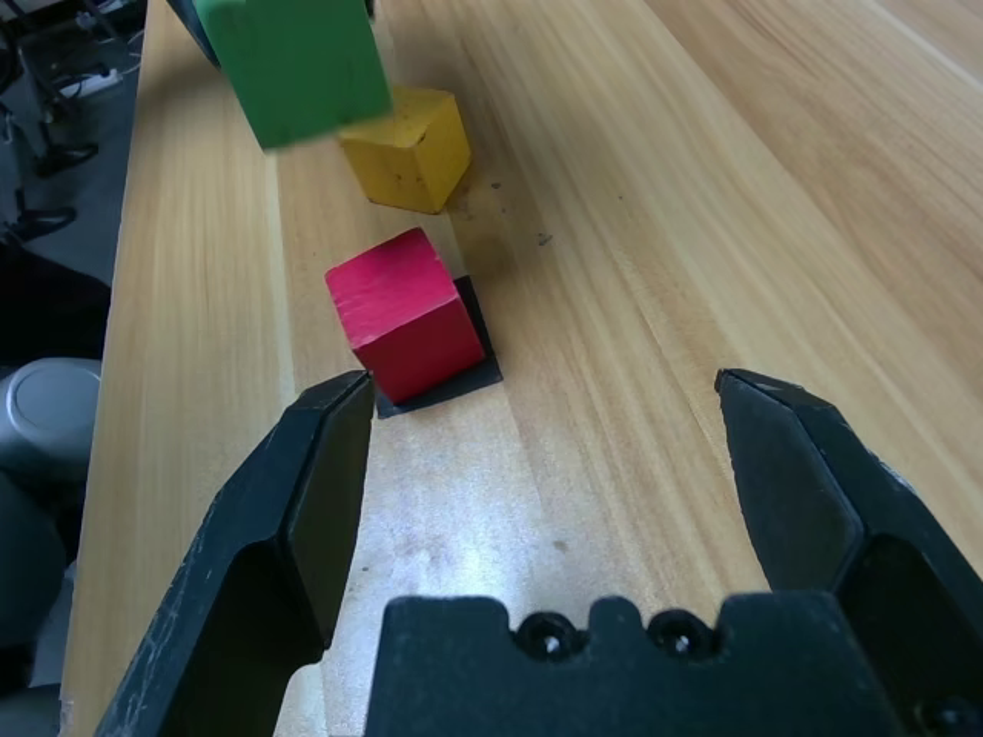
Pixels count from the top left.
depth check: the green block near column 301, row 62 vs the yellow cube near column 410, row 154, which is farther
The yellow cube
Am I right that the red block near column 407, row 326 is wider than 2.1 cm?
Yep
how far away is the red block near column 407, row 326 from the camera in this shot
(in centimeters)
Approx. 20.6 cm
How far are the yellow cube near column 410, row 154 and the red block near column 407, row 326 from each other (centimeters)?
Approx. 9.2 cm
